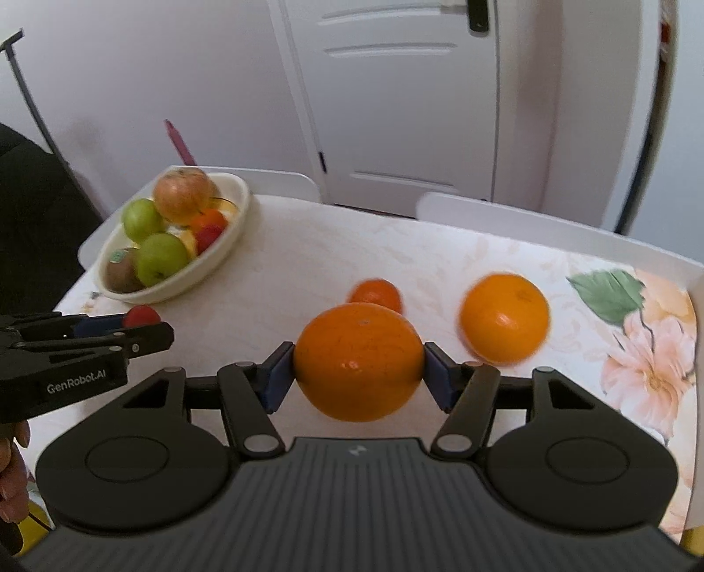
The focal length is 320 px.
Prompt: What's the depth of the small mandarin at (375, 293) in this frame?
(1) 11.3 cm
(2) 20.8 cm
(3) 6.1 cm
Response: 2

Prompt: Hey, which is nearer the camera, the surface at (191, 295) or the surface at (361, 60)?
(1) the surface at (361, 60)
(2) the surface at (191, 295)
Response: 2

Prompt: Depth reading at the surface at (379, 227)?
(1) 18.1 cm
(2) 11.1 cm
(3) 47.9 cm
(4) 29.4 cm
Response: 4

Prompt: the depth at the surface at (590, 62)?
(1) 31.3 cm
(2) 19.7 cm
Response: 1

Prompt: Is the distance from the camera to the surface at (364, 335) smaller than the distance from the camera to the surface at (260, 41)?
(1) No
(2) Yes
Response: 2

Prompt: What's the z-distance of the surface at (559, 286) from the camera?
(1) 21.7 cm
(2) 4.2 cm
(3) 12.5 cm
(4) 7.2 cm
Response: 1

